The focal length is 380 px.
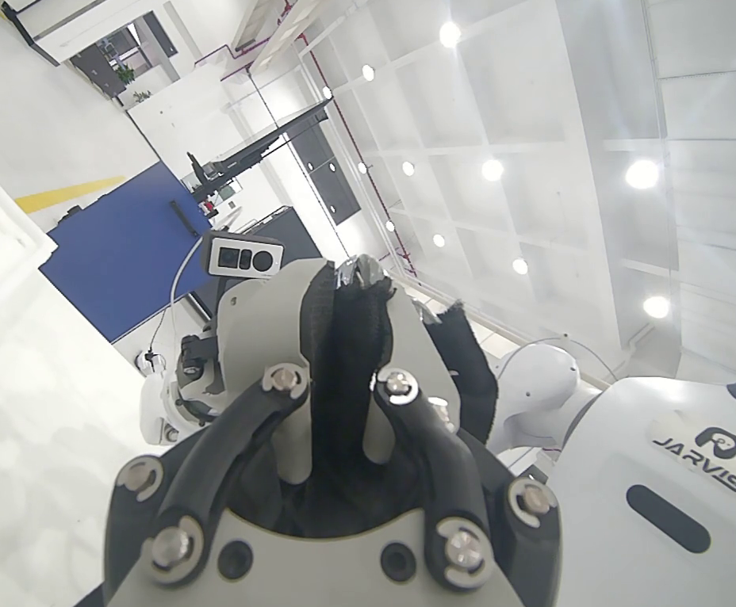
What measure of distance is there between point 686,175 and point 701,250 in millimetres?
650

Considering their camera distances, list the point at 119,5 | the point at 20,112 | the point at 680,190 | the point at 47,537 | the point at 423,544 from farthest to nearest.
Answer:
the point at 119,5 → the point at 680,190 → the point at 20,112 → the point at 47,537 → the point at 423,544

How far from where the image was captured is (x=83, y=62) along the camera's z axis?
4482mm

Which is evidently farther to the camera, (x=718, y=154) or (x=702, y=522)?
(x=718, y=154)

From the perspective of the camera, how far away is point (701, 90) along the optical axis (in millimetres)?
2589

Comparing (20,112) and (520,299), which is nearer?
(20,112)

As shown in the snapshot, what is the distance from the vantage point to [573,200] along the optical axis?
3.90m

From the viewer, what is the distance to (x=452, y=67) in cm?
414.5

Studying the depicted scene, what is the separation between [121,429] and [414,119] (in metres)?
5.46

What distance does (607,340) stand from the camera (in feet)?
14.85

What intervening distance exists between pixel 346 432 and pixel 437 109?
17.260 ft

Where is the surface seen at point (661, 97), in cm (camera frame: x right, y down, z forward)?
(212.2, -148.6, 281.0)

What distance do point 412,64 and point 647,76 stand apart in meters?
2.65

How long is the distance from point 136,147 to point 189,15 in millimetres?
2482

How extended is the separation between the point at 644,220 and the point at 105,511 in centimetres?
423.3

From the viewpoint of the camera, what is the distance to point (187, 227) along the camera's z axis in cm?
117.8

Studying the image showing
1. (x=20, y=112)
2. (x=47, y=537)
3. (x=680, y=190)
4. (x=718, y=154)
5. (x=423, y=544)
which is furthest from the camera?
(x=680, y=190)

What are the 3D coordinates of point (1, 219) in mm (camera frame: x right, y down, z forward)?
(-441, -102, 389)

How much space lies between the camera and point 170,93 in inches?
220.21

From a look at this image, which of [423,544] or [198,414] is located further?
[198,414]

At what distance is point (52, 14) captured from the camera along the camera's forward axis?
3.25 m

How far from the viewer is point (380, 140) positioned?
6.08 metres

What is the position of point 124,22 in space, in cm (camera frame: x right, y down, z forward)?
(-273.0, -319.4, 374.8)
